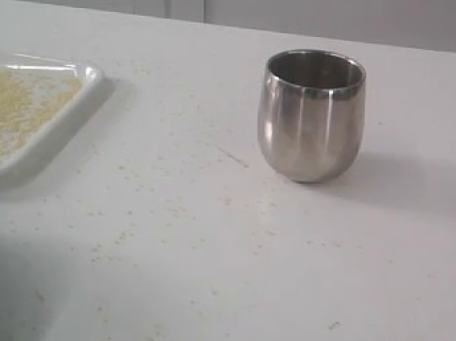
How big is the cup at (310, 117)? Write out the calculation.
Actual size ≈ 9.6 cm
Edge pixels: (309, 182), (313, 51)
Size in the image = √((313 − 309)² + (182 − 51)²) = 131 px
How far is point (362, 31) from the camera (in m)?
1.095
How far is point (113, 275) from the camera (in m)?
0.374
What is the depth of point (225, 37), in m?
0.678
